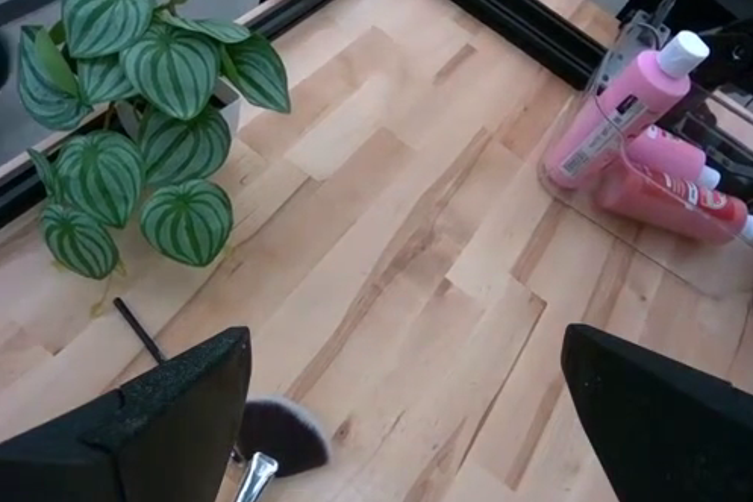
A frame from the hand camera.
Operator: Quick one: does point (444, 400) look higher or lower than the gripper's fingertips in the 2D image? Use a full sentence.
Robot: In the 2D image, point (444, 400) appears lower than the gripper's fingertips.
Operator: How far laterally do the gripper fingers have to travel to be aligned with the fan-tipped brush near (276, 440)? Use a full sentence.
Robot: Seen from the wrist camera, the fan-tipped brush near (276, 440) is offset from the fingertips by 0.07 metres left.
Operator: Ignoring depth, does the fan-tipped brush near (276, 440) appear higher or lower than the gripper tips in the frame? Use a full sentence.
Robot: In the frame, the fan-tipped brush near (276, 440) appears lower than the gripper tips.
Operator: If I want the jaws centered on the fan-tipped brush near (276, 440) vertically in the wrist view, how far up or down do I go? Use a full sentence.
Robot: To line the gripper up with the fan-tipped brush near (276, 440) in its own frame, it must move 0.16 metres down.
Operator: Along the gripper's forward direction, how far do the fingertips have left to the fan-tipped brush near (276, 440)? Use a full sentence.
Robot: The fingertips would draw even with the fan-tipped brush near (276, 440) after a forward move of 0.16 metres.
